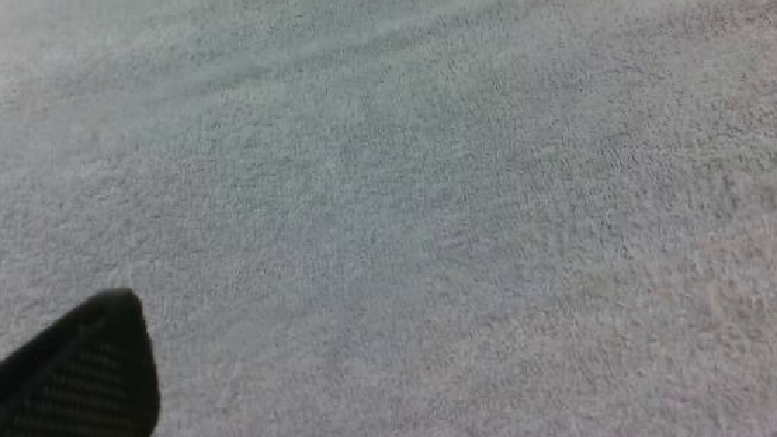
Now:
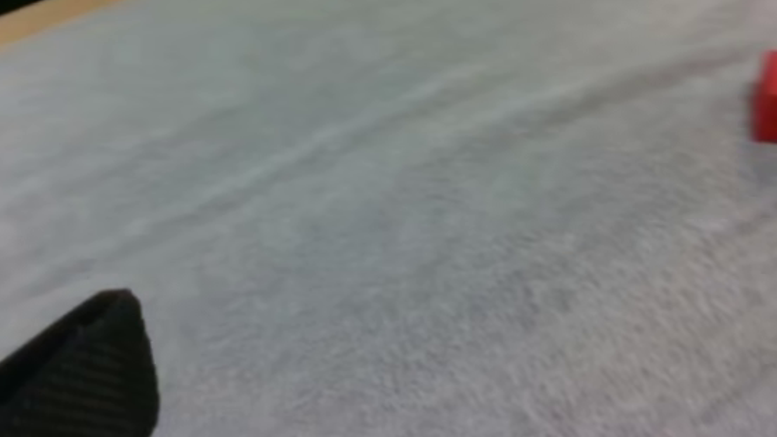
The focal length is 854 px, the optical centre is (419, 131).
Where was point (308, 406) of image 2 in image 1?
[461, 250]
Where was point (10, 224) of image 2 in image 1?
[184, 24]
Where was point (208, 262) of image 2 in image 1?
[375, 91]
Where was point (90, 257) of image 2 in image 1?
[258, 68]
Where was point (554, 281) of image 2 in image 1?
[760, 176]
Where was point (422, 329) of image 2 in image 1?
[597, 198]
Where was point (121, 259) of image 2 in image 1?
[288, 74]
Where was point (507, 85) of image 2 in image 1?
out of view
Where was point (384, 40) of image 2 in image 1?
out of view
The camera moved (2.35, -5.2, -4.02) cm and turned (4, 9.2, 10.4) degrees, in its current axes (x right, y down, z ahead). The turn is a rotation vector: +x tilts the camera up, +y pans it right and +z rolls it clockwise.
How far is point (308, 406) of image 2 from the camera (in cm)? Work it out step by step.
In image 1: (461, 250)
Lens distortion: small
Corrected for the turn = (461, 250) rotated by (-4, -9.2, -10.4) degrees = (351, 315)
Parallax in y = 315 - 406 = -91 px
Pixels from centre = 315 - 131 = 184 px
Depth = (focal length * move down - pixels from centre * move ahead) / parallax = (854 * (-5.2) - 184 * (-4.02)) / (-91) = (-4440.8 - (-739.68)) / (-91) = -3701.12 / (-91) = 40.7 cm
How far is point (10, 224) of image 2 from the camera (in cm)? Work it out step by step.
In image 1: (184, 24)
Lens distortion: small
Corrected for the turn = (184, 24) rotated by (-4, -9.2, -10.4) degrees = (19, 139)
Parallax in y = 139 - 224 = -85 px
Pixels from centre = 139 - 131 = 8 px
Depth = (focal length * move down - pixels from centre * move ahead) / parallax = (854 * (-5.2) - 8 * (-4.02)) / (-85) = (-4440.8 - (-32.16)) / (-85) = -4408.64 / (-85) = 51.9 cm
